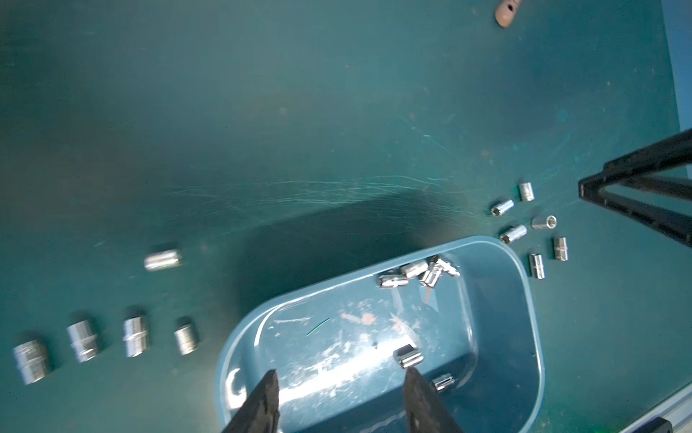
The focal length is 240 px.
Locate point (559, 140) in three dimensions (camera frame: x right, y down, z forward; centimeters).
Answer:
(26.4, -9.8, 29.4)

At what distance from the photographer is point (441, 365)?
24.9 centimetres

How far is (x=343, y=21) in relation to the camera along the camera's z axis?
0.742 ft

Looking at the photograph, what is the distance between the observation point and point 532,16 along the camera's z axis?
0.928ft

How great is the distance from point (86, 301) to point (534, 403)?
359 millimetres

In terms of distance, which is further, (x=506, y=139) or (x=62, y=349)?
(x=506, y=139)

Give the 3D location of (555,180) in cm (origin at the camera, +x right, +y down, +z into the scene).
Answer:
(25.7, -5.2, 29.2)

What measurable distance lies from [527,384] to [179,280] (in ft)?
1.00

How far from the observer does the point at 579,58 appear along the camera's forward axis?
0.30m

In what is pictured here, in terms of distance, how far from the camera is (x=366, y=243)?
23.1 centimetres

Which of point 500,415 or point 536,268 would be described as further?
point 536,268

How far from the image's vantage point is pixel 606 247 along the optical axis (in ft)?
1.03

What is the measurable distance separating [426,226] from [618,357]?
336 mm

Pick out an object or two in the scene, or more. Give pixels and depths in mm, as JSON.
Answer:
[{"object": "metal socket", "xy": [443, 383], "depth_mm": 243}, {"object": "lone socket", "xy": [409, 356], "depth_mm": 238}]

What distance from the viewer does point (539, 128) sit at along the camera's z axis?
0.937ft

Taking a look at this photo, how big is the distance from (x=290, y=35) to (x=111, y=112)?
0.15 meters

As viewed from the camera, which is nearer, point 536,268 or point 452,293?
point 452,293

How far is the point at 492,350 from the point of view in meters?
0.24
